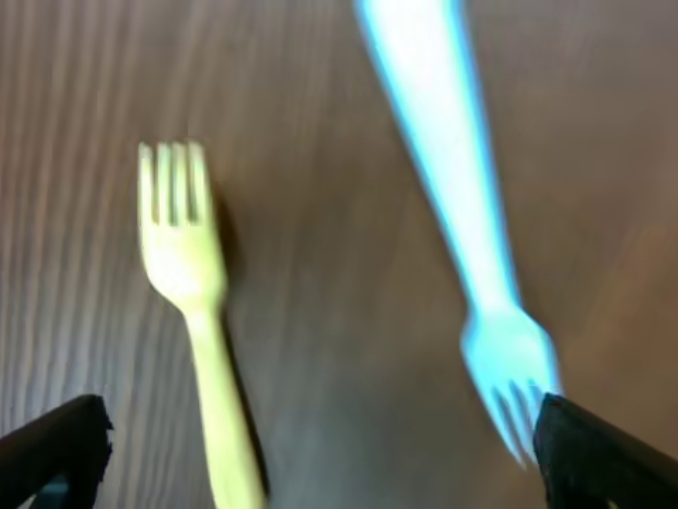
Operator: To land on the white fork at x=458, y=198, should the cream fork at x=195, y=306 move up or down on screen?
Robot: up
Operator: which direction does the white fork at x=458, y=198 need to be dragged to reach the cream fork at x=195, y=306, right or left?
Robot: left
